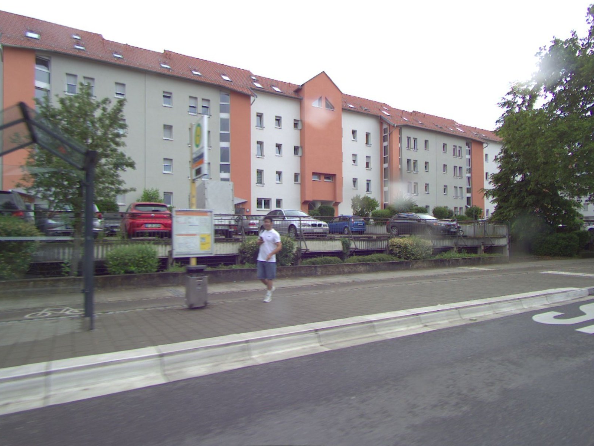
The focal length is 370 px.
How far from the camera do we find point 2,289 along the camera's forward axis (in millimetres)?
8351

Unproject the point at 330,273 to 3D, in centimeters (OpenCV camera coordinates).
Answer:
(120, 176, 1327)

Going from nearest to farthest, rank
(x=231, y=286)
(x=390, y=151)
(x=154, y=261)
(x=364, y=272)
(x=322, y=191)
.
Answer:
(x=231, y=286) < (x=154, y=261) < (x=364, y=272) < (x=322, y=191) < (x=390, y=151)

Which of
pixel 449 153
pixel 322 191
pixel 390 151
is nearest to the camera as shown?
pixel 322 191

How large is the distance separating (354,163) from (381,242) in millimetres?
26113

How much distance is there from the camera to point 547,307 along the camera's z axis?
7083mm

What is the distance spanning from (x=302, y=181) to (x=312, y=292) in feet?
97.0

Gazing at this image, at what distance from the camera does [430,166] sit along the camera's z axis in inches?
1880

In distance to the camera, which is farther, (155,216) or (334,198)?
(334,198)

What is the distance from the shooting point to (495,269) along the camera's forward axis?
1411cm

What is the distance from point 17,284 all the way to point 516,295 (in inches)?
443

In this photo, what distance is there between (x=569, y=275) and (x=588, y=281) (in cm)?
241

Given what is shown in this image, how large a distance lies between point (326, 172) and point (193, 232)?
33096 mm

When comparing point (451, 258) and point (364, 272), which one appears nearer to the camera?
point (364, 272)

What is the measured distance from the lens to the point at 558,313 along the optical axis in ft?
21.6

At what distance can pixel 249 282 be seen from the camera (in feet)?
35.4

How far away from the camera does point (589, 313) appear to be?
21.4 ft

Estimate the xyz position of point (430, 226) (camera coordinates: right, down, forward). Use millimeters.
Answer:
(7594, 210, 21146)

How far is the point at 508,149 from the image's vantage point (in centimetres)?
2454

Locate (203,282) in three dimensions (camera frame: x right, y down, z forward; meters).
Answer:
(-1.72, 1.05, 6.65)

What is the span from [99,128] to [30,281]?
4.12 metres

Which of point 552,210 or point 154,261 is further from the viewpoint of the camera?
point 552,210

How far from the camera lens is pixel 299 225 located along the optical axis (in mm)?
15551
